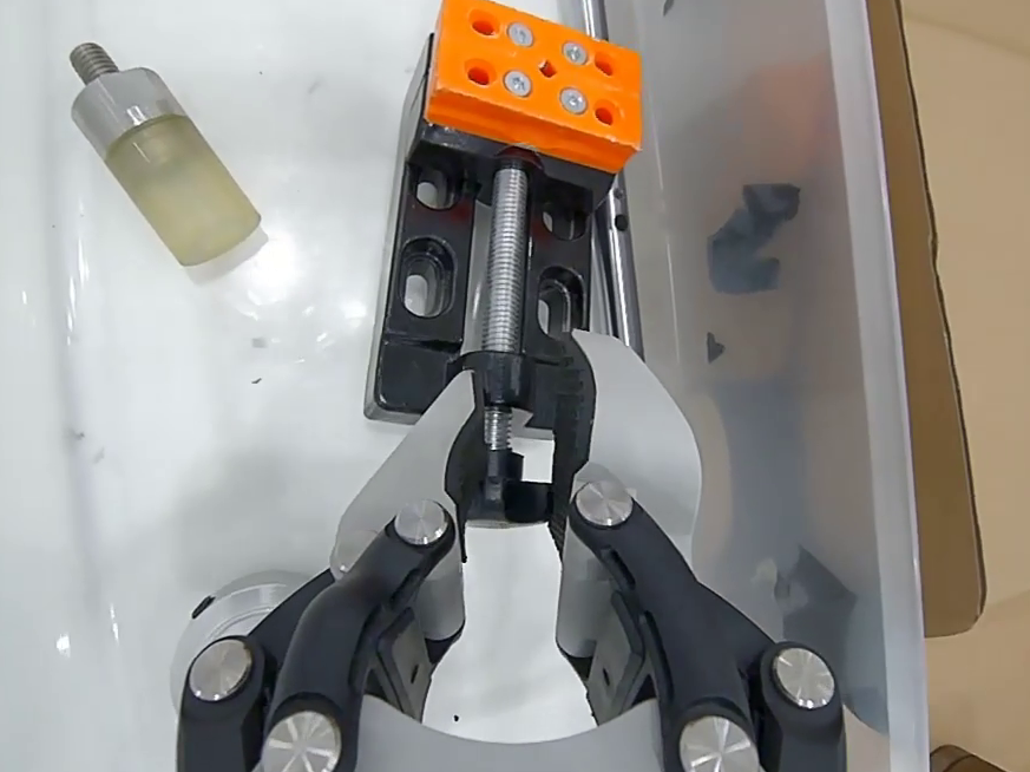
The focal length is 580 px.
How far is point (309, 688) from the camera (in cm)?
6.7
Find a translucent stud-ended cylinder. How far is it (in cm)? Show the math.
Pixel: (170, 171)
Opposite edges: (78, 46), (229, 254)
Size in the image = sqrt((229 - 78)^2 + (254 - 46)^2) = 257 px
Actual size: about 6.4 cm
Depth = focal length * actual size / size in the image = 580 * 6.4 / 257 = 14.4 cm
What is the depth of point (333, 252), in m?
0.177
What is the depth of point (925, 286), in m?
0.118
